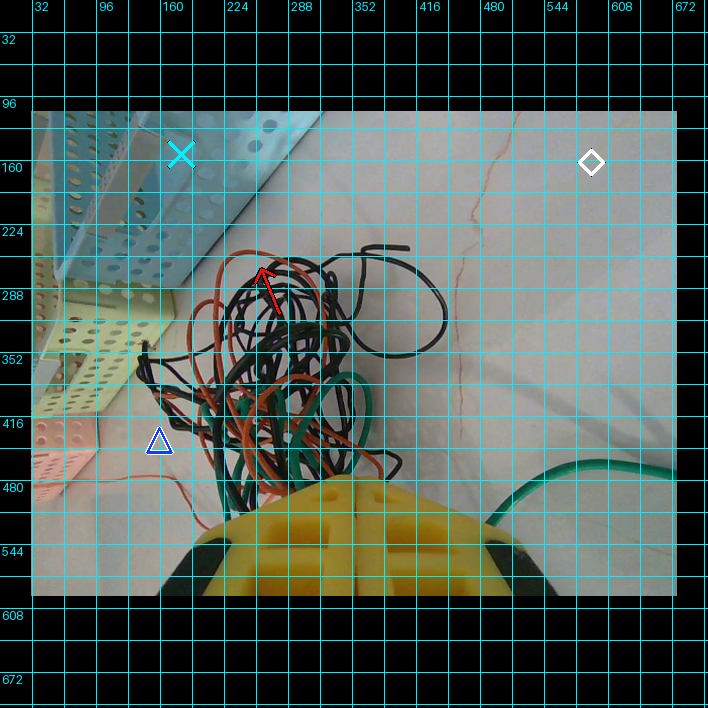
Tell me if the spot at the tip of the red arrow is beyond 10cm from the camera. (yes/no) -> yes
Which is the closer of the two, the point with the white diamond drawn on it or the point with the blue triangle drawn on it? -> point with the white diamond drawn on it
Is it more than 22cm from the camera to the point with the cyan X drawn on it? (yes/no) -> yes
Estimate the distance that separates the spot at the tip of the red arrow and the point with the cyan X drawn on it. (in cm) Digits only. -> 16.5
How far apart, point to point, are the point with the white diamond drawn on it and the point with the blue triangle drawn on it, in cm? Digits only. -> 34.6
